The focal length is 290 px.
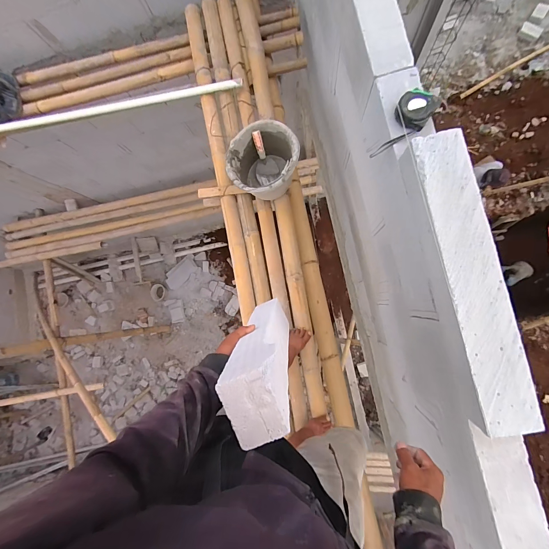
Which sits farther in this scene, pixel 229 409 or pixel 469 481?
pixel 469 481

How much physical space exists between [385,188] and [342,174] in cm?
56.6

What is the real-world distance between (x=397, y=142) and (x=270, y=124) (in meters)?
0.569

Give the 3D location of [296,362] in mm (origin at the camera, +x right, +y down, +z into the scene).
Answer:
(91, 358, 1193)

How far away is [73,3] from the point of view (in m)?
1.397

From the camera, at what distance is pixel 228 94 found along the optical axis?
1.277m

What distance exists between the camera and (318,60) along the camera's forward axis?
1.318 metres

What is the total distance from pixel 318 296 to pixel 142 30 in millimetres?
1684

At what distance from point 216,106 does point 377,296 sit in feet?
3.507

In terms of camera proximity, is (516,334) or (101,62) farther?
(101,62)

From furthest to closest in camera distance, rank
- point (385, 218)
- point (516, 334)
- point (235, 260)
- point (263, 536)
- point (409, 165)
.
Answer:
point (235, 260)
point (385, 218)
point (409, 165)
point (516, 334)
point (263, 536)

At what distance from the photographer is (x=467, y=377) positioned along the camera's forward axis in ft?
1.852

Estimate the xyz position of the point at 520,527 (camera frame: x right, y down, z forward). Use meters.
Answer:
(0.496, 0.509, 0.591)

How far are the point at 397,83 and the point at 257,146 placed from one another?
561mm

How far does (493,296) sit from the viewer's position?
1.815 feet

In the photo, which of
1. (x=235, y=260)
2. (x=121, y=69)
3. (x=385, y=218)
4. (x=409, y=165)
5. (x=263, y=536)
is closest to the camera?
(x=263, y=536)

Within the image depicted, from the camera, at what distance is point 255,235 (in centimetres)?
125.8

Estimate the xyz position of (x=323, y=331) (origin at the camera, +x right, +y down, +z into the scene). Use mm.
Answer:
(213, 249, 1273)

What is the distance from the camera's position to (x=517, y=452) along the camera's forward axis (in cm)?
60.1

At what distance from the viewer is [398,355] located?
3.510ft

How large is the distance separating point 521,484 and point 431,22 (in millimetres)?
2357

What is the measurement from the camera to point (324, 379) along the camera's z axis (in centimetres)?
128.8

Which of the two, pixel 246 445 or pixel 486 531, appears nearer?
pixel 246 445
